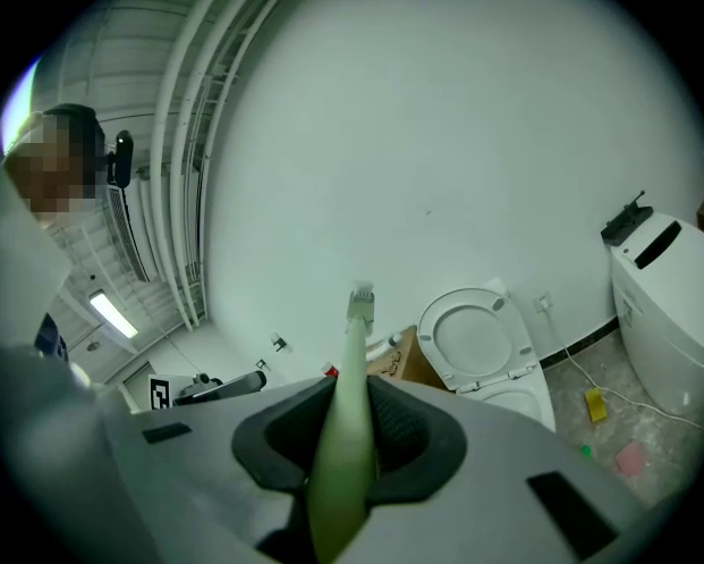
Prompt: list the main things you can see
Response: gripper, green-handled tool, toilet, cardboard box, yellow and pink items on floor, white cord, person, ceiling pipes, light

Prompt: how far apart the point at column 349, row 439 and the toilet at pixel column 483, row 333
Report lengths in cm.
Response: 59.1

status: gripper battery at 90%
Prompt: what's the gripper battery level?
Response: 90%

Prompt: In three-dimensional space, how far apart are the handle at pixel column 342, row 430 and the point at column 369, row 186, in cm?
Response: 78.5

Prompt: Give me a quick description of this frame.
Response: A gripper holds a pale green brush-like tool in a room with white walls, with a toilet with its seat up, a cardboard box and items on the floor nearby, and a person with a blurred face at the left.

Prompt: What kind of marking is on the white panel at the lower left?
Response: black and white square marker

